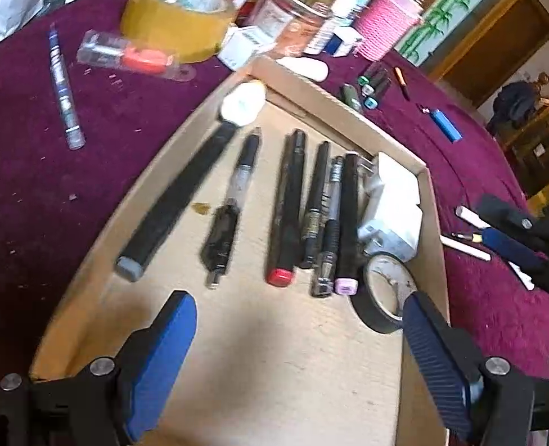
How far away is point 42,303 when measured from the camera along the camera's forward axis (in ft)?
0.446

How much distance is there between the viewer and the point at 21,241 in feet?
0.469

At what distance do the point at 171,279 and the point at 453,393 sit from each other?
145 mm

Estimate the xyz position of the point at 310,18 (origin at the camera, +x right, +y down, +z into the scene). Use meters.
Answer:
(0.035, -0.217, 0.320)

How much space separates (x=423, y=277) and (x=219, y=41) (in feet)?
0.921

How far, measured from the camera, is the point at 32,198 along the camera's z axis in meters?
0.157

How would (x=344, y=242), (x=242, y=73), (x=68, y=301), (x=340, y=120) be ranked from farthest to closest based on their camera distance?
(x=340, y=120), (x=242, y=73), (x=344, y=242), (x=68, y=301)

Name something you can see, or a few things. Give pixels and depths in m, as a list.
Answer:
- white block (392,201): 0.273 m
- blue pen (66,94): 0.191 m
- tape roll (178,15): 0.245 m
- shallow cardboard tray (257,386): 0.166 m

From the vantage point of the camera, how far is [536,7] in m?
3.063

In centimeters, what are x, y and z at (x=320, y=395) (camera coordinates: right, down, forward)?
(2.4, 9.9, 17.9)

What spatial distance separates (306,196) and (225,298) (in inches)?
4.34

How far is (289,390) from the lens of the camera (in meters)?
0.173

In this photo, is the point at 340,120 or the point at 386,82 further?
the point at 386,82

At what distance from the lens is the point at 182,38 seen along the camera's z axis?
0.864 ft

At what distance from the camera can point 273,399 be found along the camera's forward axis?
16.6cm

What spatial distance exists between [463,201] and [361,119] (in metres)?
0.245

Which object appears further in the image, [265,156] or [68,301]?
[265,156]

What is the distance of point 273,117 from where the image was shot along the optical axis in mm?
302
